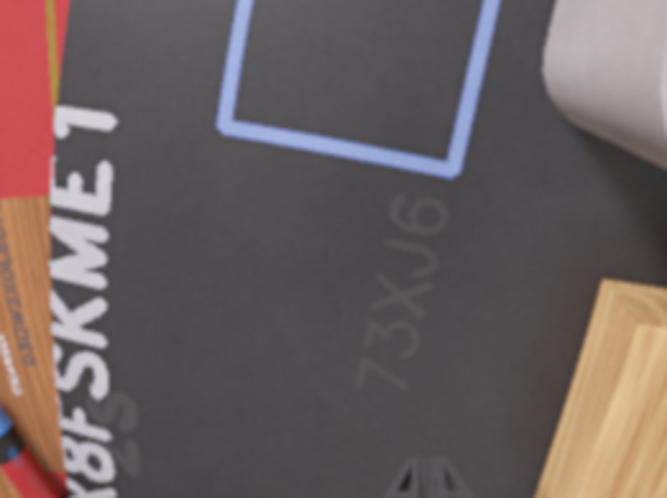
Along the camera's viewing axis, the block at [632, 422] is 0.150 metres out.
Seen from the camera, the spot at pixel [297, 323] lies at a depth of 0.190 metres.
Between the spot at pixel [323, 151] and the spot at pixel [52, 491], the one that lies farther from the camera is the spot at pixel [52, 491].
